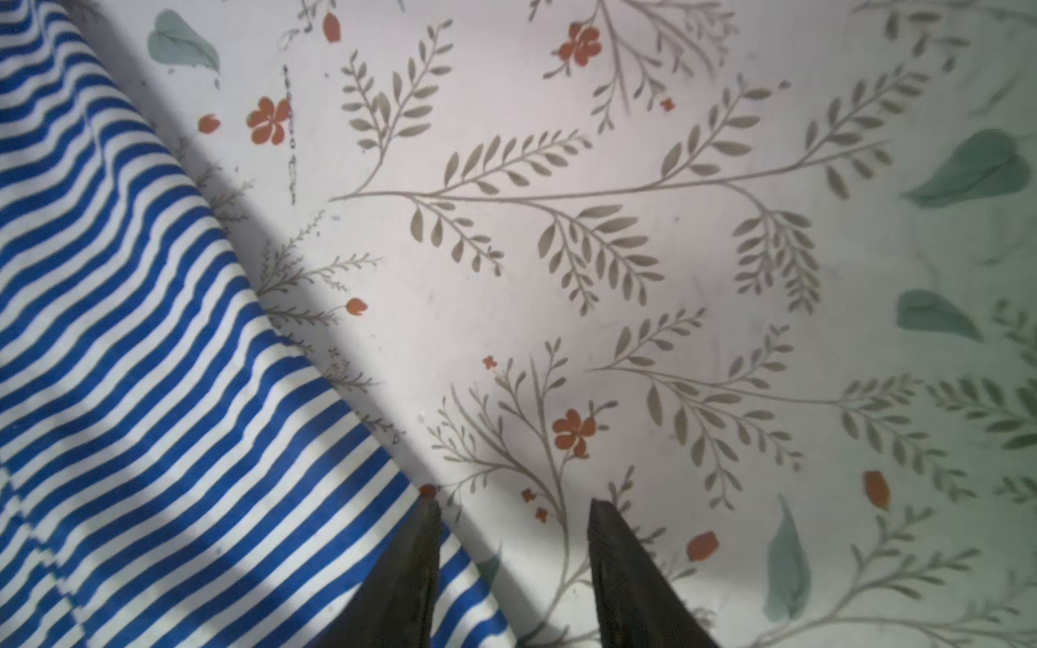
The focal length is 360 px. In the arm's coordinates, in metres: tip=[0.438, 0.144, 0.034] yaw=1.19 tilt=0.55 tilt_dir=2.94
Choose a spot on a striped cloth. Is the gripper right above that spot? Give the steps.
Striped cloth: pixel (207, 500)
Spot straight below the gripper: (522, 496)
Offset right in the image ≈ -0.107 m
Offset up in the image ≈ -0.006 m
Image right, in the arm's axes = (cos(yaw), sin(yaw)) = (cos(1.19), sin(1.19)) = (0.372, 0.928)
Image up, in the arm's axes = (-sin(yaw), cos(yaw)) = (-0.928, 0.372)
Move = offset right × image right + offset up × image up = -0.107 × (0.372, 0.928) + (-0.006) × (-0.928, 0.372) = (-0.034, -0.102) m
Target = tip + move = (0.438, 0.144) + (-0.034, -0.102) = (0.404, 0.042) m
Length of the move = √((-0.034)² + (-0.102)²) = 0.108 m
Lined up (within 0.02 m)? 0.108 ≥ 0.02, so no
